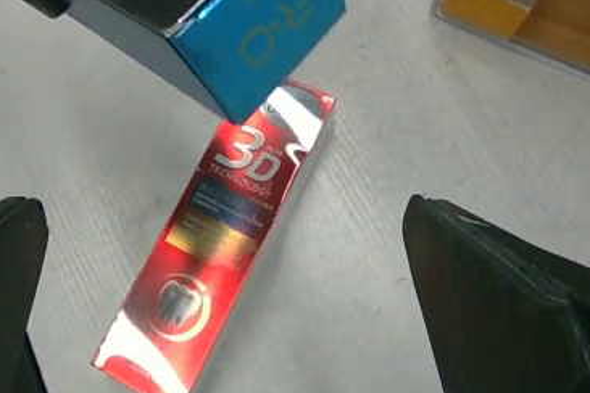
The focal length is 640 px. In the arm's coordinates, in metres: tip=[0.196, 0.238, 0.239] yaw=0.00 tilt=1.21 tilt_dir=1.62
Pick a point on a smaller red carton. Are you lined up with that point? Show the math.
Smaller red carton: pixel (155, 350)
Where the gripper would land if it went straight down: (266, 288)
Error right in the image ≈ -0.058 m
Error up in the image ≈ -0.035 m
Image right, in the arm's axes = (cos(yaw), sin(yaw)) = (cos(0.00), sin(0.00)) = (1.000, 0.000)
Image up, in the arm's axes = (-sin(yaw), cos(yaw)) = (0.000, 1.000)
Move = error right · image right + error up · image up = -0.058 · (1.000, 0.000) + (-0.035) · (0.000, 1.000) = (-0.058, -0.035) m
Goal = tip + move = (0.196, 0.238) + (-0.058, -0.035) = (0.138, 0.203) m
Length of the move = √((-0.058)² + (-0.035)²) = 0.068 m
Lined up (within 0.02 m)? 0.068 ≥ 0.02, so no
